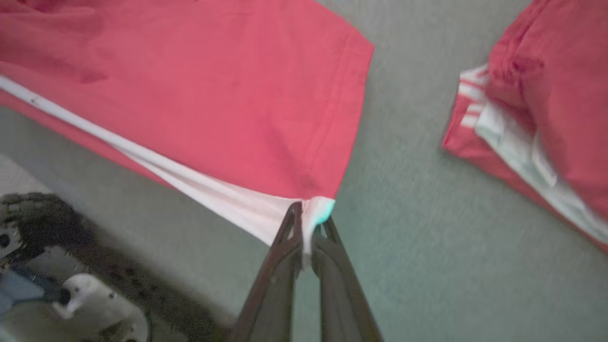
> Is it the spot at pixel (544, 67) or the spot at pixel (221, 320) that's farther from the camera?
I think the spot at pixel (221, 320).
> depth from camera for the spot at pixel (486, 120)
Close to 14.8 cm.
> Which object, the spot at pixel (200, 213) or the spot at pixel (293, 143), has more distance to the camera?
Probably the spot at pixel (200, 213).
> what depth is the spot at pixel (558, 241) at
Depth: 16.0 cm.
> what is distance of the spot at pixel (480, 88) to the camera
16.2 cm from the camera.
